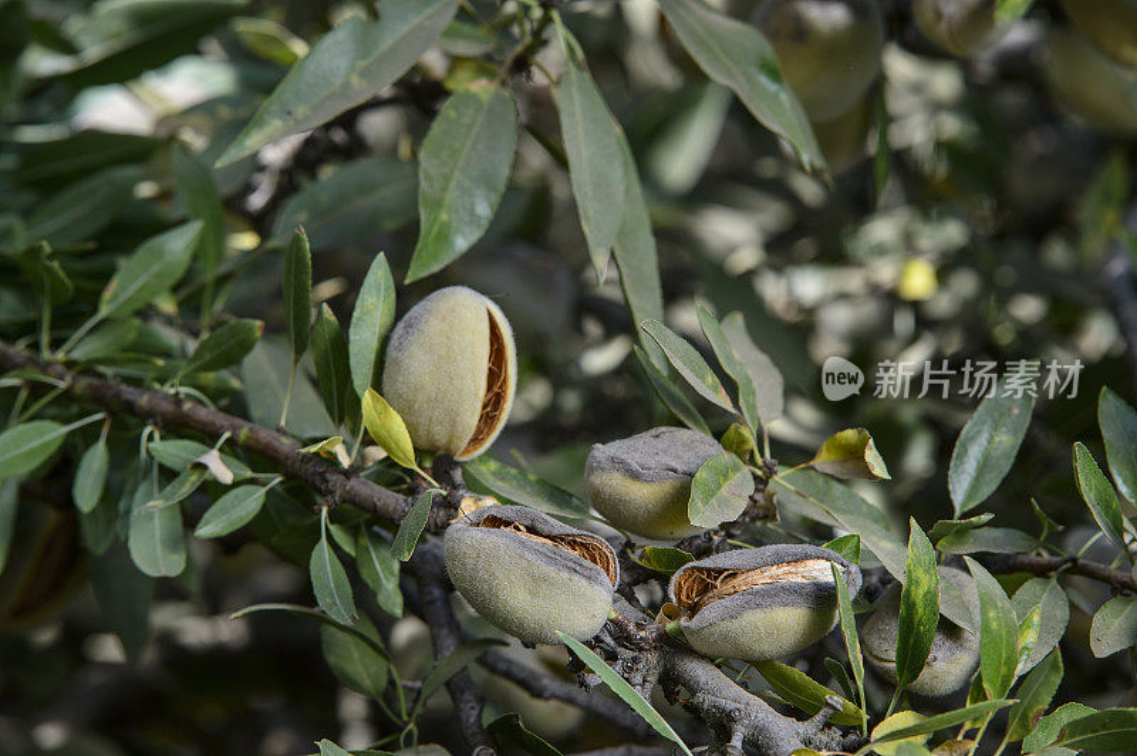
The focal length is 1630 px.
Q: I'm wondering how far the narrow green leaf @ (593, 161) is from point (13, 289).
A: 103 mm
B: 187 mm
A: B
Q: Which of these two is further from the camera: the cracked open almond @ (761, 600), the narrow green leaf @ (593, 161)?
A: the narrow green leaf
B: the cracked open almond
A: A
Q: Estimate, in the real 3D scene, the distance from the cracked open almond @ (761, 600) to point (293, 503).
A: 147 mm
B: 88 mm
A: A
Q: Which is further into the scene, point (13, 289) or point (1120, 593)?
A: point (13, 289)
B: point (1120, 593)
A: A
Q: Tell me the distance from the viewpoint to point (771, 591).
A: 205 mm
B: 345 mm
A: B
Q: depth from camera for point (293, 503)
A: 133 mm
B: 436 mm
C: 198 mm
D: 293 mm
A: B
